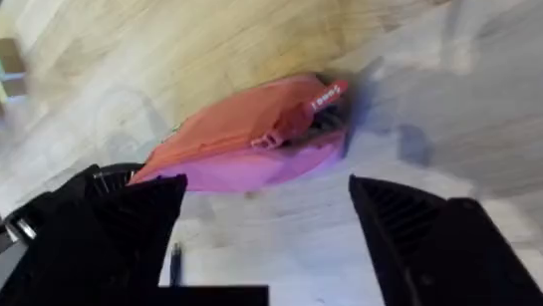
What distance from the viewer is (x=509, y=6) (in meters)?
0.22

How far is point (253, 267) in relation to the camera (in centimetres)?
42.0

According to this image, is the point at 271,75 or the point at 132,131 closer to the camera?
the point at 271,75

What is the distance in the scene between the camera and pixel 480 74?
9.48 inches

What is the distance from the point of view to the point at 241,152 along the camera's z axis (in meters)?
0.26

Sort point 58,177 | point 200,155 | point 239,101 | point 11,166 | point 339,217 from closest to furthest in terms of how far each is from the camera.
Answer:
point 200,155
point 239,101
point 339,217
point 58,177
point 11,166

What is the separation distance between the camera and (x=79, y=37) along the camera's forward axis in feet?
1.54

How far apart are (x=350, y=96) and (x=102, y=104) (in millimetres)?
351

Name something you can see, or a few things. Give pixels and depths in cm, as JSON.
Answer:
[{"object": "bag", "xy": [239, 147], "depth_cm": 26.1}]

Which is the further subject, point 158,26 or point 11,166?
point 11,166

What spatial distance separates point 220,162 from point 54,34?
1.268 ft

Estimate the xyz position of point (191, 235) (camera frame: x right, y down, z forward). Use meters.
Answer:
(-0.103, 0.107, 0.467)

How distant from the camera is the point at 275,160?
0.849ft

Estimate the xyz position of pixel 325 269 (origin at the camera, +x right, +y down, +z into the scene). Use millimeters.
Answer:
(53, 116, 363)

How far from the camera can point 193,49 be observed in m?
0.37

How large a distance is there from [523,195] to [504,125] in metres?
0.05

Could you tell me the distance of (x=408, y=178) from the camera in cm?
28.8
